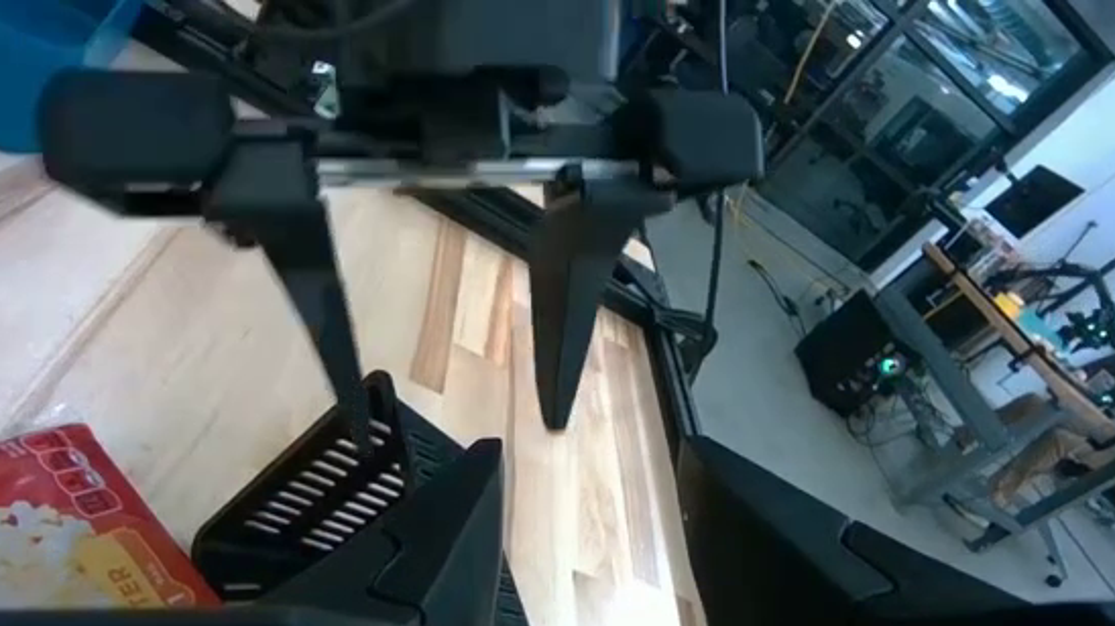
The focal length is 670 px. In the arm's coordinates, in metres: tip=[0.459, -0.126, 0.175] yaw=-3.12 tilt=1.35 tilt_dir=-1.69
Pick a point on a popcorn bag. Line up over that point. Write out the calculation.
Popcorn bag: pixel (29, 529)
Where the gripper would land: below the image
Gap right in the image ≈ -0.100 m
Gap up in the image ≈ 0.055 m
Image right, in the arm's axes = (cos(yaw), sin(yaw)) = (cos(-3.12), sin(-3.12)) = (-1.000, -0.022)
Image up, in the arm's axes = (-sin(yaw), cos(yaw)) = (0.022, -1.000)
Move = gap right × image right + gap up × image up = -0.100 × (-1.000, -0.022) + 0.055 × (0.022, -1.000) = (0.101, -0.053) m
Goal = tip + move = (0.459, -0.126) + (0.101, -0.053) = (0.560, -0.179) m
Length of the move = √(0.101² + (-0.053)²) = 0.114 m
Lined up to begin with (within 0.02 m)? 0.114 ≥ 0.02, so no
